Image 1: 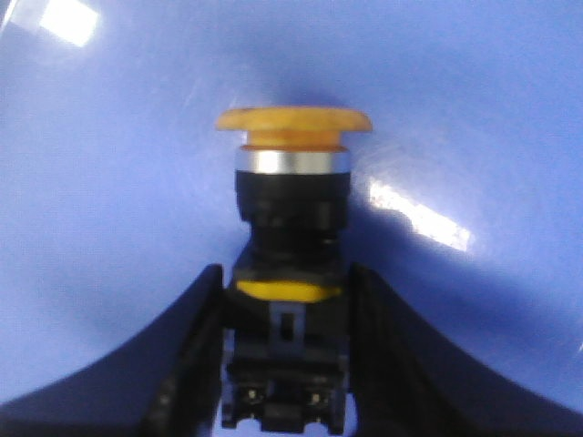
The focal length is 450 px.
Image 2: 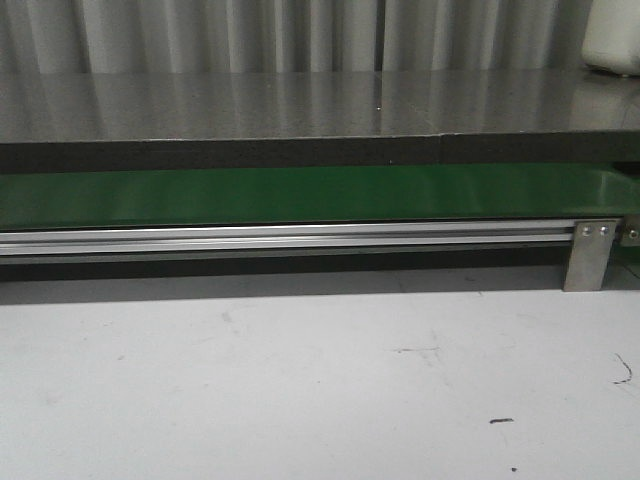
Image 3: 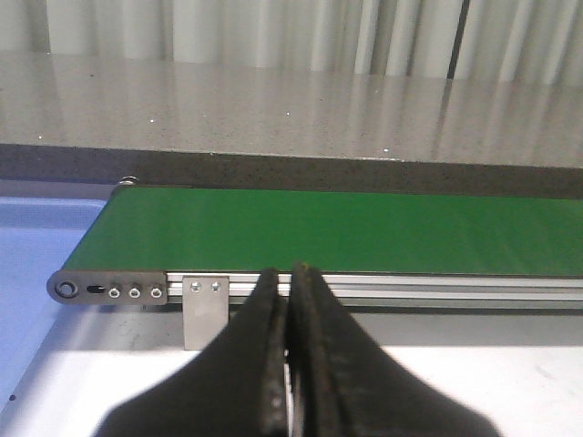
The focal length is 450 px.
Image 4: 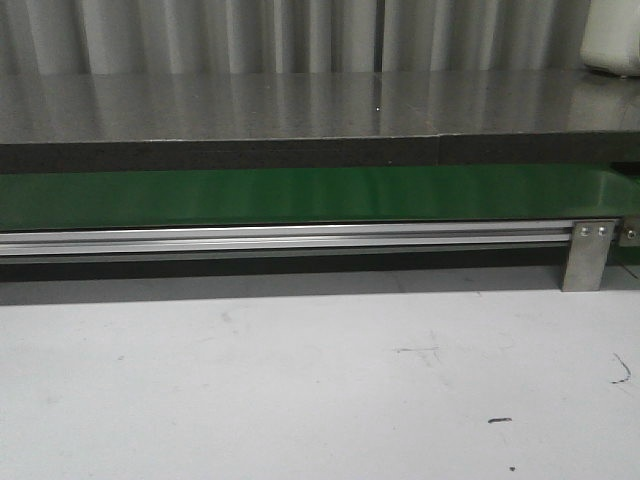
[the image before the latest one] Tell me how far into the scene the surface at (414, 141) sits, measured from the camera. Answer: The surface at (414, 141) sits 581 mm from the camera.
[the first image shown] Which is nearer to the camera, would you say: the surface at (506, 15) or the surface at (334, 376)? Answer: Of the surface at (506, 15) and the surface at (334, 376), the lower depth value goes to the surface at (334, 376).
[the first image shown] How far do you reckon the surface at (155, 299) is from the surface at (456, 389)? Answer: The distance of the surface at (155, 299) from the surface at (456, 389) is about 102 mm.
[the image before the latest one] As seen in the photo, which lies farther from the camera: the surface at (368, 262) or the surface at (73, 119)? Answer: Between the surface at (368, 262) and the surface at (73, 119), the more distant from the lens is the surface at (73, 119).
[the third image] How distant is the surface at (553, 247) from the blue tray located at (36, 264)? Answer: The vector from the blue tray located at (36, 264) to the surface at (553, 247) has a length of 480 mm.
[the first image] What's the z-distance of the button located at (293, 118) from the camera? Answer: The depth of the button located at (293, 118) is 98 mm.
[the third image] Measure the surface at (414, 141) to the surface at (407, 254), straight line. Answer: A straight line from the surface at (414, 141) to the surface at (407, 254) would be 252 mm long.
